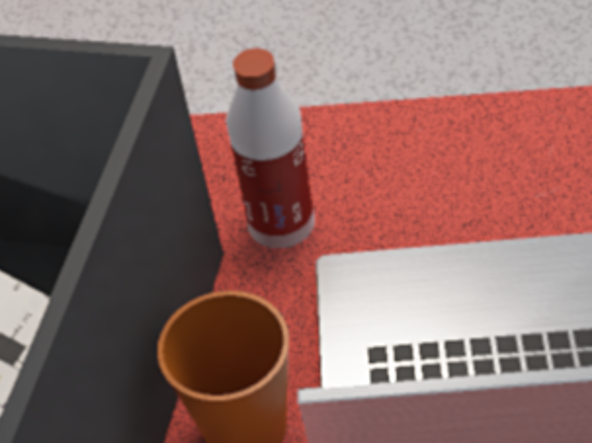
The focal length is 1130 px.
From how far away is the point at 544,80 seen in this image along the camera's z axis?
2.23m

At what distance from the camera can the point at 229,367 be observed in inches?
31.81

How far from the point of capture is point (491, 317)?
840 mm

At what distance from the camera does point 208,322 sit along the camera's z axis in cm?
77.3

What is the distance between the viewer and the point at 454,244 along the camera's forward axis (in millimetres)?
889
